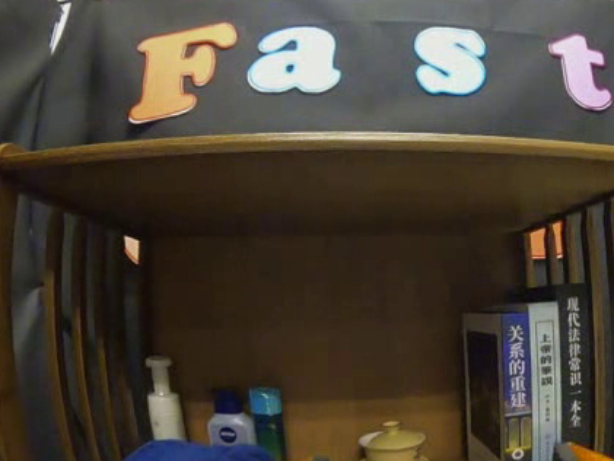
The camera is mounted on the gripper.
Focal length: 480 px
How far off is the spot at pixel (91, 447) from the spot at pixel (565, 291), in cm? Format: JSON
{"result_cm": 58.3}
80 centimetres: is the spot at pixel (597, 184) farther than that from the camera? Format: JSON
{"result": false}
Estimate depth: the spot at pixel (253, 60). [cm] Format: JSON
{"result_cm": 143.1}
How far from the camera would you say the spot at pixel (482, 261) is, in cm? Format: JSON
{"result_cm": 69.8}
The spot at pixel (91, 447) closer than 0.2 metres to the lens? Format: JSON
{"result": false}
